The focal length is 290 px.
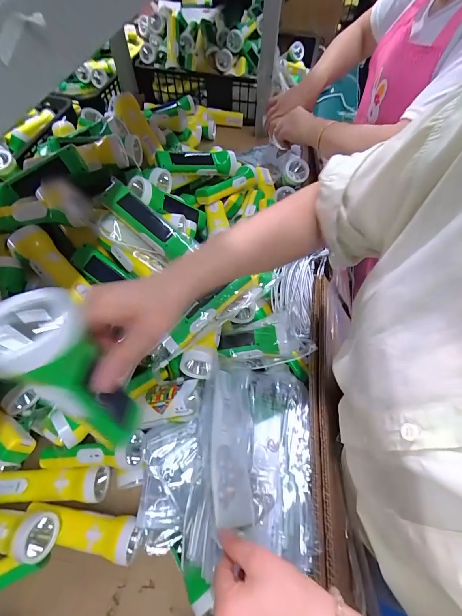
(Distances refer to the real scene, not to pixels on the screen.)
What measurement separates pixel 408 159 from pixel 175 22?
992 mm

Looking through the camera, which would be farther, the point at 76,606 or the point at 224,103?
the point at 224,103

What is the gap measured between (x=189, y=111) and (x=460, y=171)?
0.888 meters

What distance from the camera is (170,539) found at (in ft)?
1.279

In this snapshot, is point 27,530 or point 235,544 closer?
point 235,544

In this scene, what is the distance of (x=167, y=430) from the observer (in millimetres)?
424

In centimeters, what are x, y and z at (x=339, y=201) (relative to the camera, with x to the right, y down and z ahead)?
(10.8, -10.5, 29.0)

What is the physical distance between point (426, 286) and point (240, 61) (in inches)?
41.21

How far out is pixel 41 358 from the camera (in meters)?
0.168

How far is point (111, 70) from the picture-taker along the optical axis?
95.8 centimetres

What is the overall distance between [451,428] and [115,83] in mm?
1101

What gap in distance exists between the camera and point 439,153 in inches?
8.13

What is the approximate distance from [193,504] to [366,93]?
0.865 meters

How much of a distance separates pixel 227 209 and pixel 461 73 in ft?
1.370

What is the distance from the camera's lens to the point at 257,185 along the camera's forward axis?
694 millimetres

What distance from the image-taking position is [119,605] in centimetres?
38.7

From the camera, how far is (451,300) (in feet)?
0.648

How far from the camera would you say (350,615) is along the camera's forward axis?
0.678ft

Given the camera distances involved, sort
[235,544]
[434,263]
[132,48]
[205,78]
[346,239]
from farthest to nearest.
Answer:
[132,48]
[205,78]
[346,239]
[235,544]
[434,263]

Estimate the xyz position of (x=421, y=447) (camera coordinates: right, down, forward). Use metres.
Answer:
(0.127, 0.094, 0.196)

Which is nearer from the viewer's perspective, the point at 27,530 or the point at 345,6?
the point at 27,530

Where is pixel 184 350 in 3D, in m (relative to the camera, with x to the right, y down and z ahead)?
(-0.065, 0.059, 0.407)

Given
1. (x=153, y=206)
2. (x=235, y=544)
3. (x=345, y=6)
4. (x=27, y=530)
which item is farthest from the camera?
(x=345, y=6)
